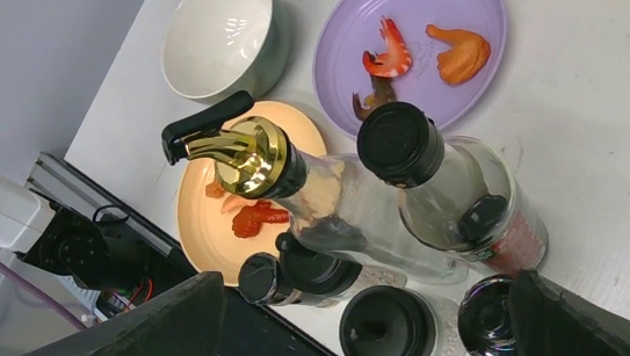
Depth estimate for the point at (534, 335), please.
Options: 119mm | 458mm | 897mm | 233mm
119mm

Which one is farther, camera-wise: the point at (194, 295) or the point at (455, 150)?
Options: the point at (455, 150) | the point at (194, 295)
the point at (455, 150)

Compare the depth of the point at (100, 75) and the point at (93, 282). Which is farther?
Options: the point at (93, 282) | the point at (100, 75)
the point at (100, 75)

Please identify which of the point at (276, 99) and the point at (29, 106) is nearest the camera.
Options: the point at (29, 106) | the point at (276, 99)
the point at (276, 99)

